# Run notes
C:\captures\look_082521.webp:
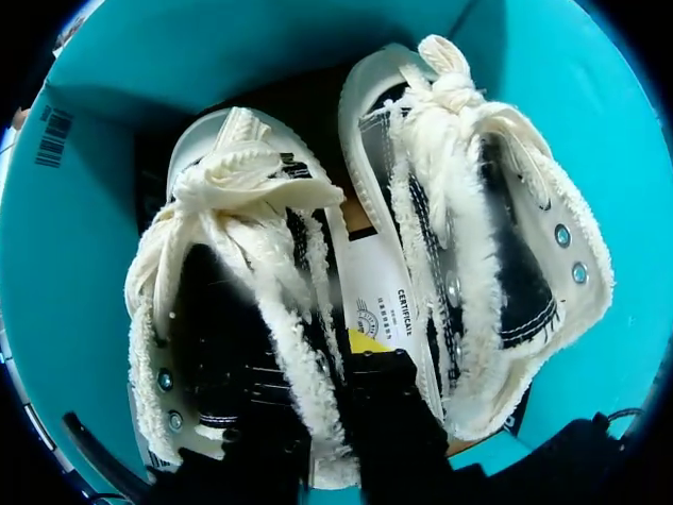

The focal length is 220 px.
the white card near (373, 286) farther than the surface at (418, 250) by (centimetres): 6.6
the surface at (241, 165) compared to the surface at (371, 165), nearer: surface at (241, 165)
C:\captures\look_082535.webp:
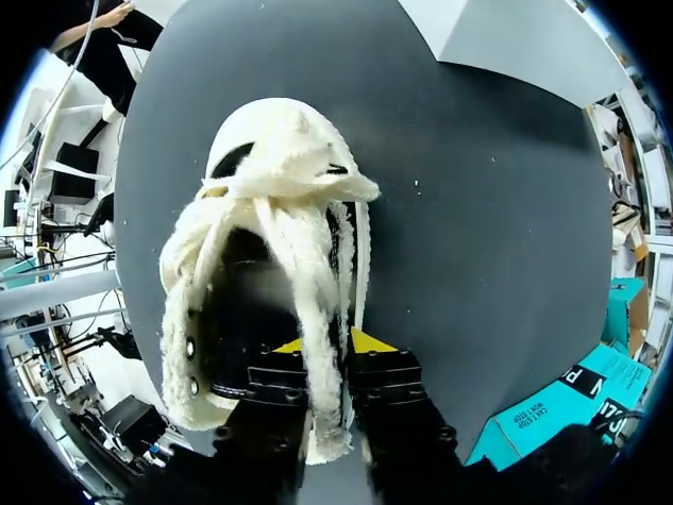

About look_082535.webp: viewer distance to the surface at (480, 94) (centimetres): 13.4
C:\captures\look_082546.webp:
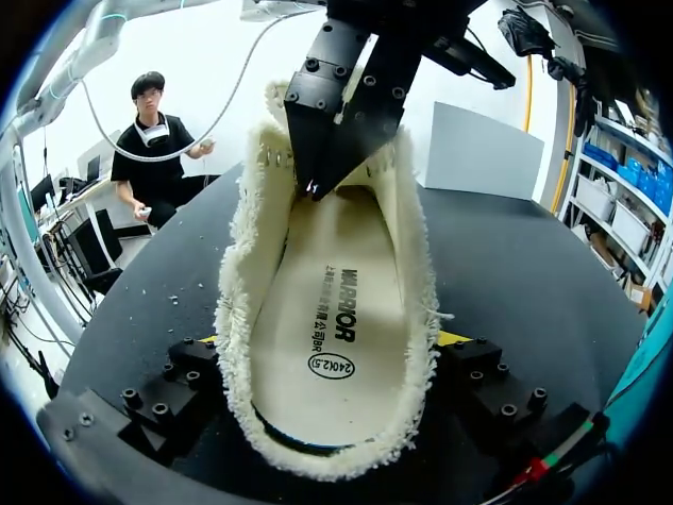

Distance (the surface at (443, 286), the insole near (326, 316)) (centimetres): 9.9
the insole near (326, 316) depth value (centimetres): 10.2
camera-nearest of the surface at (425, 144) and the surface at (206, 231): surface at (206, 231)
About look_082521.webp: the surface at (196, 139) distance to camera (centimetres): 8.8
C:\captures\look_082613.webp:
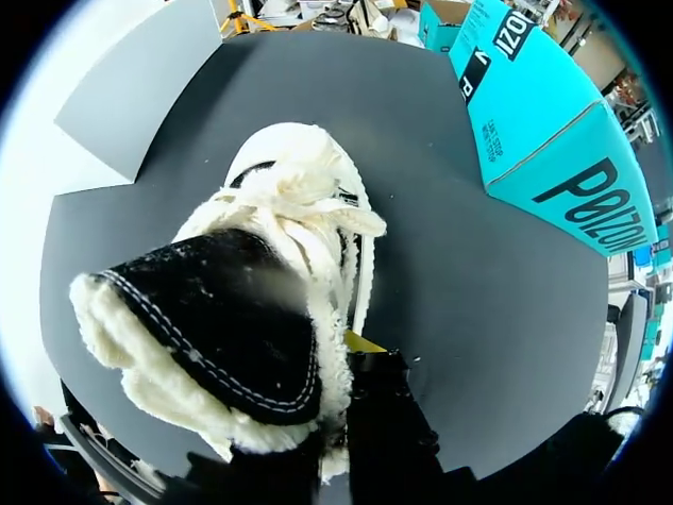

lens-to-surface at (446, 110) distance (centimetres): 19.7
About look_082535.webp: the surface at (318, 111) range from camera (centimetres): 14.4
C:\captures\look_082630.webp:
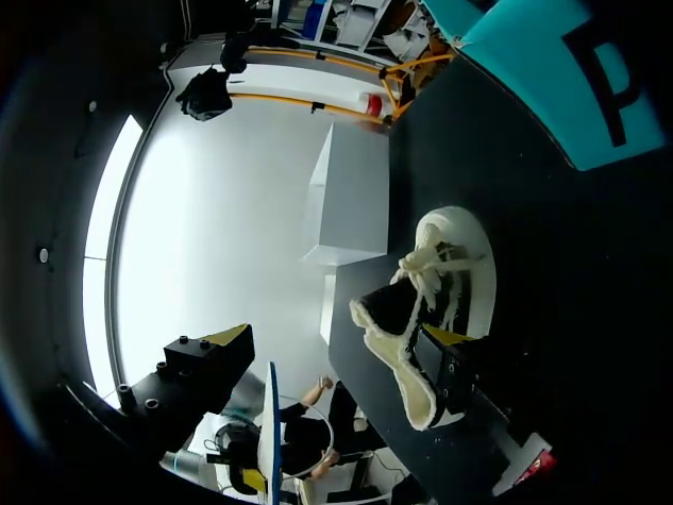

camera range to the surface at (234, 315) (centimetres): 154.9
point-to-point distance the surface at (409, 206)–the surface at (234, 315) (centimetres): 158.4
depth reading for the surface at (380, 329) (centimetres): 17.9
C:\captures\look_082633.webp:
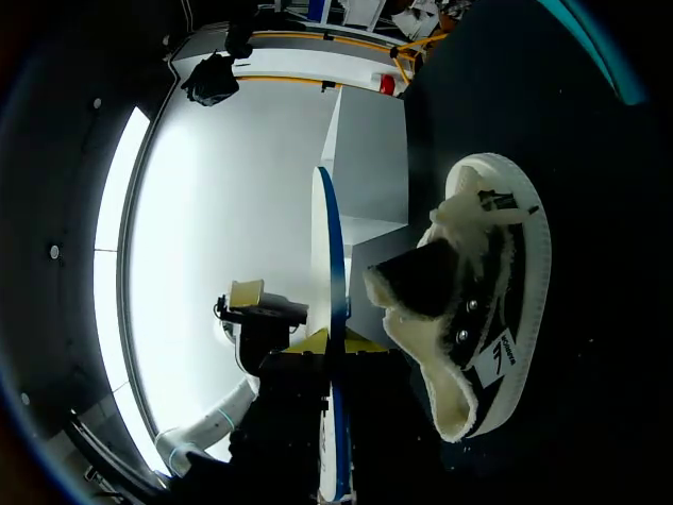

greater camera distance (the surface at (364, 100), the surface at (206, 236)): surface at (206, 236)
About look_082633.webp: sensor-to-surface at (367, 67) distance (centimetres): 160.1
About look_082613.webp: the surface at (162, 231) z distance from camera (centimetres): 16.1
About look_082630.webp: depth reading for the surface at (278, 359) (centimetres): 159.2
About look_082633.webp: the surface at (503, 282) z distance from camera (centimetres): 11.7
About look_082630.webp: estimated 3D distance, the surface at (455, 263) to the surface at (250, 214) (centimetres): 168.1
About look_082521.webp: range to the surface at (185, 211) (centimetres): 6.0
